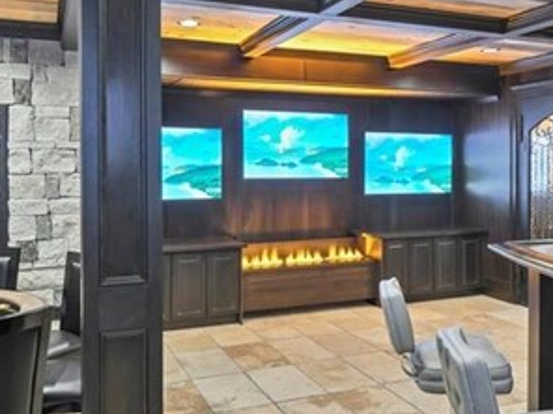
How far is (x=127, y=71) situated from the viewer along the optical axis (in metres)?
2.17

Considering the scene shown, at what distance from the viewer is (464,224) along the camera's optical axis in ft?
24.6

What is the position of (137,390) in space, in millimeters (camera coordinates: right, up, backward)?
(-522, -686, -2267)

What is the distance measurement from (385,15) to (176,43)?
6.68 feet

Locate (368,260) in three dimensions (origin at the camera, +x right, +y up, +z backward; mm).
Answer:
(1071, -602, -6883)

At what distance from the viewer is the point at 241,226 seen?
6.76m

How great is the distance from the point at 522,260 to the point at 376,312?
3889 millimetres

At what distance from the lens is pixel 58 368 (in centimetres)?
336

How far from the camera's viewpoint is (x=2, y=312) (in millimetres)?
3327

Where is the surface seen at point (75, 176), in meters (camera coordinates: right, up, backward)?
(-1.70, 0.27, -5.00)

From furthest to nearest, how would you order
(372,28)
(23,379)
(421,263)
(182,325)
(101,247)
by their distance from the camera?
1. (421,263)
2. (182,325)
3. (372,28)
4. (23,379)
5. (101,247)

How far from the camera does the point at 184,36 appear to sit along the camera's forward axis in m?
5.19

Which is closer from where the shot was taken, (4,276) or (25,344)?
(25,344)

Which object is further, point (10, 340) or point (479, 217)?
point (479, 217)

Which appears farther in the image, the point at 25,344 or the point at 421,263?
the point at 421,263

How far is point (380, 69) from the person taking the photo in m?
6.14

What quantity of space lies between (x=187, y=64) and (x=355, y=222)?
3.01m

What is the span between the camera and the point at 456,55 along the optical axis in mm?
6038

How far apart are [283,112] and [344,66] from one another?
1059 millimetres

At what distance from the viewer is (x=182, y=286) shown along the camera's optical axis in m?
5.85

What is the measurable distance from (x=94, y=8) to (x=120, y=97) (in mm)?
336

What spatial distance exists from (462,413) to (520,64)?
545 cm

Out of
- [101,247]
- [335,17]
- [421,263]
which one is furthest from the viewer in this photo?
[421,263]
